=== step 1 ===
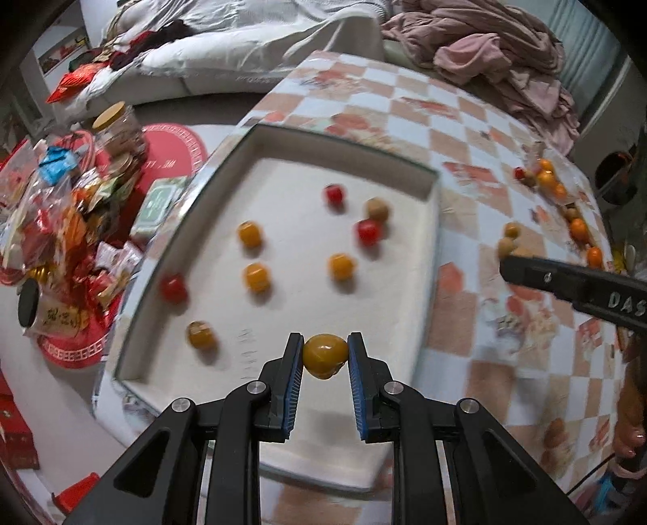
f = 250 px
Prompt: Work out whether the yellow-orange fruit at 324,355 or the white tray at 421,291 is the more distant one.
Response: the white tray

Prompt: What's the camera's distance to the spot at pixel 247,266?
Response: 189 mm

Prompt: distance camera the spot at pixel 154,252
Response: 210 mm

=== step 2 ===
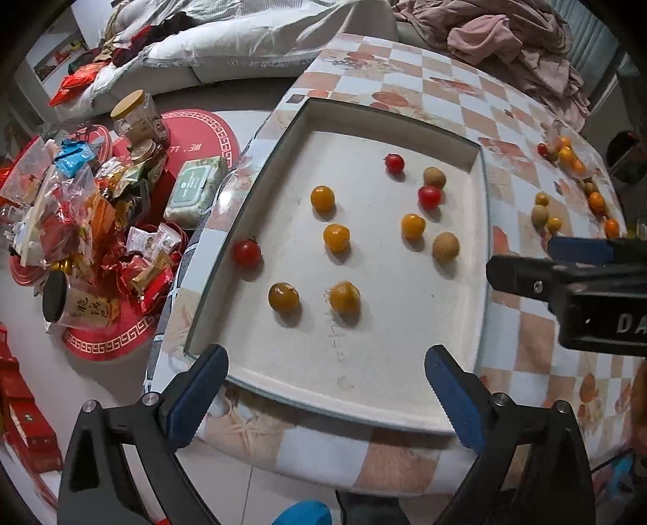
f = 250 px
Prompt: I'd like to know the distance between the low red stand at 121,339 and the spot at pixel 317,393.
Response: 465 mm

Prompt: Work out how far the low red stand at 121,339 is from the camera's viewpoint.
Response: 375 mm

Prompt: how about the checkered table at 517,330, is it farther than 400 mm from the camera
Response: no

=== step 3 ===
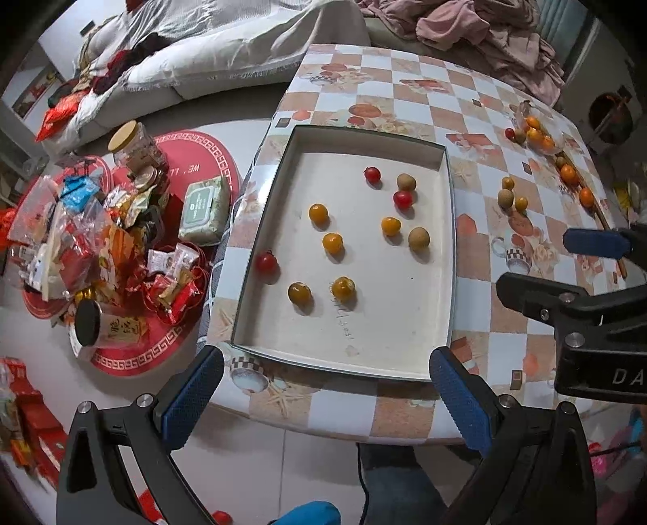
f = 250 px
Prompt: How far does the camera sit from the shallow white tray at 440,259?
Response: 267 mm

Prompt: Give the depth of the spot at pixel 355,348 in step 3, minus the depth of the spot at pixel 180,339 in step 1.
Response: 69 mm

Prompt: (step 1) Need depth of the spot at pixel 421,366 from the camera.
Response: 189 mm

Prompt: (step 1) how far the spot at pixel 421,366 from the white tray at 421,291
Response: 64 mm

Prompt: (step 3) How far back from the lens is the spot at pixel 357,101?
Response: 349 mm

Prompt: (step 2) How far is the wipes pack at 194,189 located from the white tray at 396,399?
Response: 450 mm

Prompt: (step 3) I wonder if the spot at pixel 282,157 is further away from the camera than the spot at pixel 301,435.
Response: no

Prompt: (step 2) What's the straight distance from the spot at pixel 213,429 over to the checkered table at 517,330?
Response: 295 mm

